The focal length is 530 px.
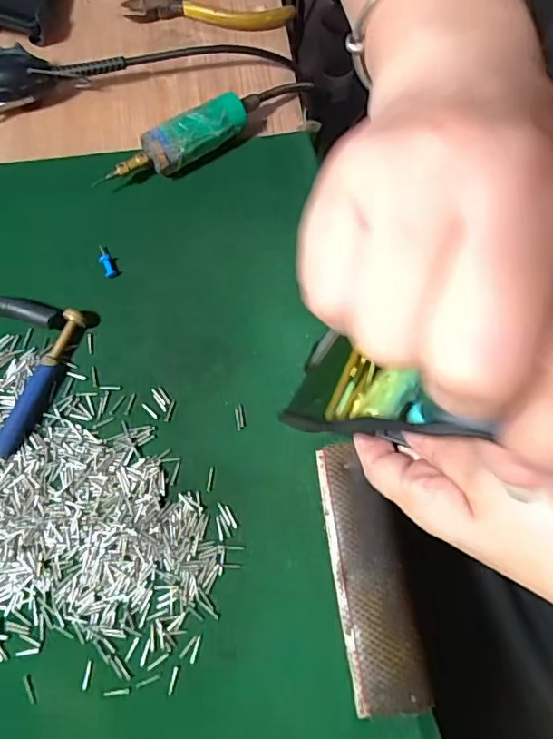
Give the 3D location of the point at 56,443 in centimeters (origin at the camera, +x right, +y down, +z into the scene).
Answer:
(-12.1, 3.9, 28.0)

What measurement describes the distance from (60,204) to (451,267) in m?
0.286

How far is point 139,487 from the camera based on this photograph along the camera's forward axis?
27.9cm

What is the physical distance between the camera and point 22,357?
288 mm

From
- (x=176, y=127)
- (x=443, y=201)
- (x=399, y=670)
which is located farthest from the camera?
(x=176, y=127)

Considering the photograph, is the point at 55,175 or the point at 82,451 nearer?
the point at 82,451

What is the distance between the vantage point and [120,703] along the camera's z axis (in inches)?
10.20

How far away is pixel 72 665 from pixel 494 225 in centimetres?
27.1

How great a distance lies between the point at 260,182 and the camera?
1.086 ft

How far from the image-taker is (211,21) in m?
0.351

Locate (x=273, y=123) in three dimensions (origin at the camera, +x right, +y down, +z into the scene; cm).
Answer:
(-0.3, -16.5, 33.9)

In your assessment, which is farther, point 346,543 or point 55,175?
point 55,175

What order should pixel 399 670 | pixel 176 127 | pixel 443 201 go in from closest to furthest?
pixel 443 201
pixel 399 670
pixel 176 127

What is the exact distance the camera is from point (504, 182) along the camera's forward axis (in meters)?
0.103

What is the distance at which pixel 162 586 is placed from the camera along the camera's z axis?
270 mm

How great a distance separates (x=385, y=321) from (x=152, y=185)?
0.256 meters

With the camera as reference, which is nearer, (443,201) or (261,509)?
(443,201)

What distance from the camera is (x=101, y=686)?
261mm

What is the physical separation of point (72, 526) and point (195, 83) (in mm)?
296

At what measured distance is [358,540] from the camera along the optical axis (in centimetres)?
28.0

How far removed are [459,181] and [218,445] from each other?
8.27 inches

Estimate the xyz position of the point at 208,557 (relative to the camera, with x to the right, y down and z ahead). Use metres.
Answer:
(-0.036, 0.093, 0.275)
